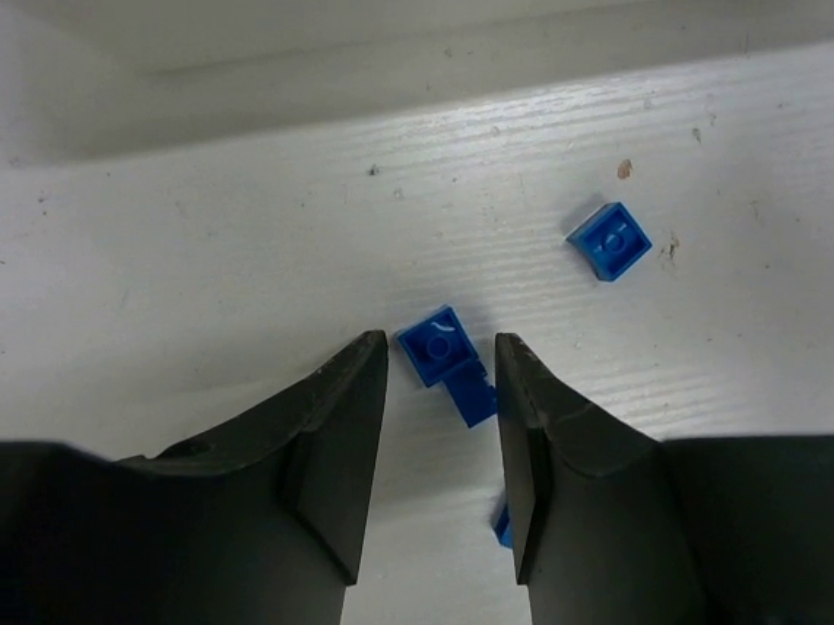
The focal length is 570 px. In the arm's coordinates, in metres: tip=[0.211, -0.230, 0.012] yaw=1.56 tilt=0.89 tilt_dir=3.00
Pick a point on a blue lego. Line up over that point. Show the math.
Blue lego: at (434, 348)
Going straight down, the gripper lands at: (448, 344)
Gap right in the image ≈ -0.003 m
Gap up in the image ≈ 0.000 m
Image right, in the arm's axes = (cos(yaw), sin(yaw)) = (cos(1.56), sin(1.56)) = (0.011, 1.000)
Image up, in the arm's axes = (-sin(yaw), cos(yaw)) = (-1.000, 0.011)
Move = gap right × image right + gap up × image up = -0.003 × (0.011, 1.000) + 0.000 × (-1.000, 0.011) = (0.000, -0.003) m
Target = tip + move = (0.211, -0.230) + (0.000, -0.003) = (0.211, -0.233) m
Length of the move = √(0.000² + (-0.003)²) = 0.003 m
Already lined up (within 0.02 m)? 0.003 < 0.02, so yes
